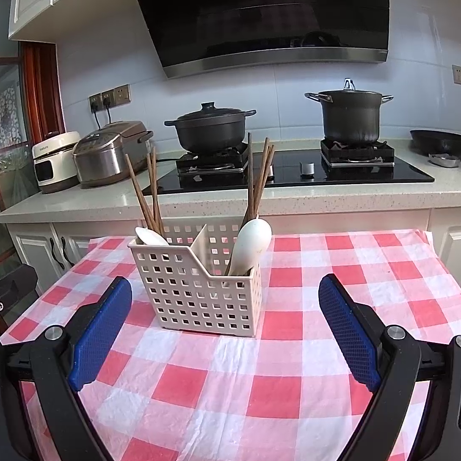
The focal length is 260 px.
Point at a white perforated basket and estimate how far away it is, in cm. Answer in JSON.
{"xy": [190, 293], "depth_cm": 31.6}
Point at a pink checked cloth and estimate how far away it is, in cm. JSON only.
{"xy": [272, 405], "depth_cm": 22.0}
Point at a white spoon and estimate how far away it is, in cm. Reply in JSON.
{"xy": [253, 239], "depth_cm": 27.8}
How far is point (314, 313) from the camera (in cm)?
34.5
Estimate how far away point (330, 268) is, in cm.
44.0
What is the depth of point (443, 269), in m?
0.349
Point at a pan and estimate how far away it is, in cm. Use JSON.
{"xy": [432, 142], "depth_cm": 71.9}
